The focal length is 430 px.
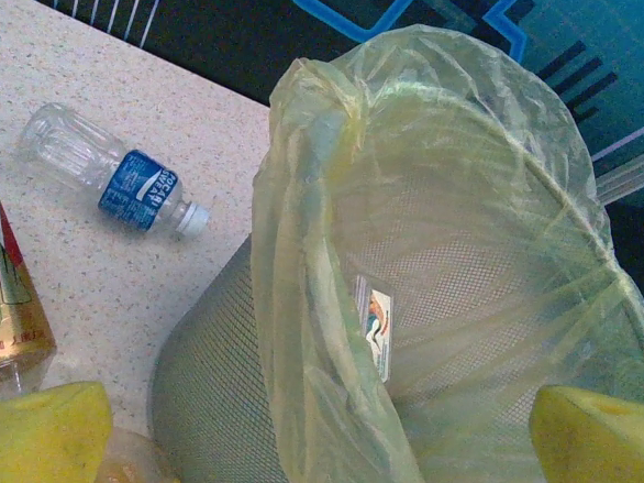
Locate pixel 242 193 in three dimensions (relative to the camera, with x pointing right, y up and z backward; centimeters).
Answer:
(-9.3, 5.6, -50.1)

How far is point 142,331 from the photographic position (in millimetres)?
365

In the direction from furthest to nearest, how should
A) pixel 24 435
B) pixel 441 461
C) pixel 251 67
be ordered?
1. pixel 251 67
2. pixel 441 461
3. pixel 24 435

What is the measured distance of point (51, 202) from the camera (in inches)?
14.48

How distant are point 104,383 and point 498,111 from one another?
347 mm

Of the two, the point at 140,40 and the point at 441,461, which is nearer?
the point at 441,461

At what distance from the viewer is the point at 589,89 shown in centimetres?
61.5

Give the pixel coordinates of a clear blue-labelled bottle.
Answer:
(115, 178)

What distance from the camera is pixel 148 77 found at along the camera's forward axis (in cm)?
49.6

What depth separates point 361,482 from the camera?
113 mm

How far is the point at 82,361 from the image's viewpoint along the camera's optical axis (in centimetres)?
32.9

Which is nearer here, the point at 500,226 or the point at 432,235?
the point at 500,226

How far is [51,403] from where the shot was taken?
3.03 inches

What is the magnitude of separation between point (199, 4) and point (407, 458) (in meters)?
0.510

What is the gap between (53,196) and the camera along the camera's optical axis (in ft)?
1.219

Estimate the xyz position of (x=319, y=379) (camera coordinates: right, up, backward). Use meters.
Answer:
(-0.001, -0.038, -0.118)

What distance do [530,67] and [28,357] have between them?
2.095 ft

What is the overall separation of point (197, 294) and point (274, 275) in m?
0.295
